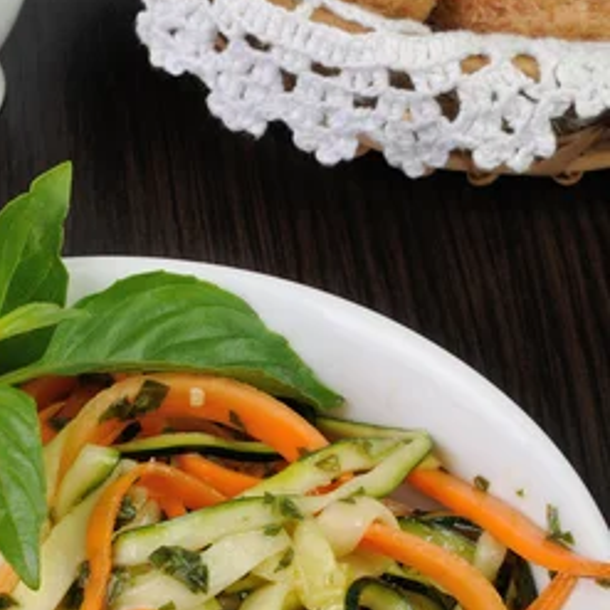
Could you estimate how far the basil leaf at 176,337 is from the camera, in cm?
49.9 centimetres.

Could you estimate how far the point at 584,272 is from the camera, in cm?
64.0 centimetres.

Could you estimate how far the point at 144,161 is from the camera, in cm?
66.3 centimetres.

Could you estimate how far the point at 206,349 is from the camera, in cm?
50.0 centimetres.

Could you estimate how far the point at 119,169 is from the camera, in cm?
66.0 centimetres.

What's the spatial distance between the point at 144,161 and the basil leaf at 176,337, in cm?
17.4 centimetres.

